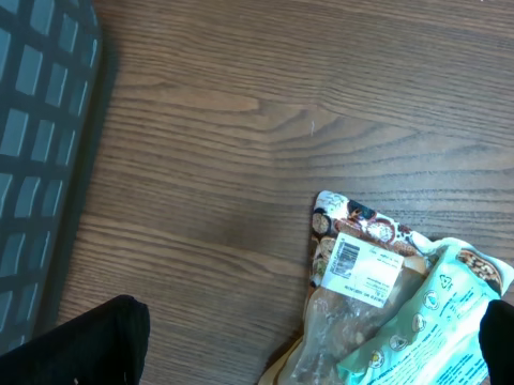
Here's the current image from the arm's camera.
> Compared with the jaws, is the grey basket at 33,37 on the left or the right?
Left.
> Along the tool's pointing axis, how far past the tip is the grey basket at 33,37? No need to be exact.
14 centimeters.
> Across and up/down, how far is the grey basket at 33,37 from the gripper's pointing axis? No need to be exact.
Left: 15 centimeters; up: 7 centimeters.
